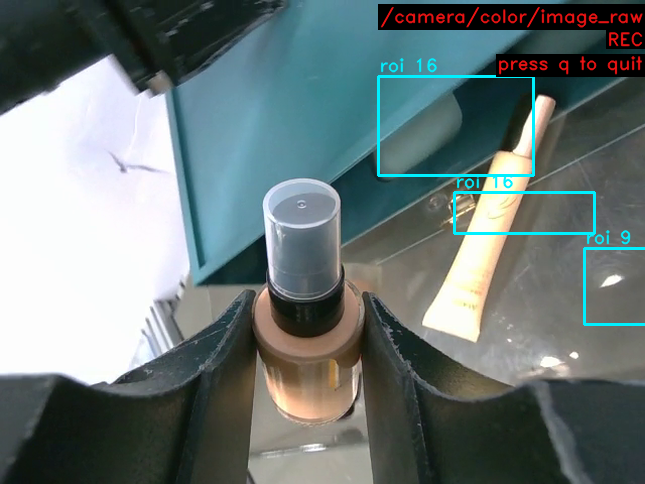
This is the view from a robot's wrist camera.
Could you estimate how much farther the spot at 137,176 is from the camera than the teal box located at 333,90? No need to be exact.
about 40 centimetres
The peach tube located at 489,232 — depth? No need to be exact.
about 20 centimetres
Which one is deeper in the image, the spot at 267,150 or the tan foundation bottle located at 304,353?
the spot at 267,150
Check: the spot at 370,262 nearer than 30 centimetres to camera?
no
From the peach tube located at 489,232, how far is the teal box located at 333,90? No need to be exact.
about 11 centimetres
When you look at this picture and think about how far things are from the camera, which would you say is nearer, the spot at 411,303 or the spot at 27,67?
the spot at 27,67
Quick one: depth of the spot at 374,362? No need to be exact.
about 10 centimetres
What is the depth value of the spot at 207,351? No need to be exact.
about 9 centimetres
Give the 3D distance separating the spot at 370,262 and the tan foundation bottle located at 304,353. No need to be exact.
about 25 centimetres
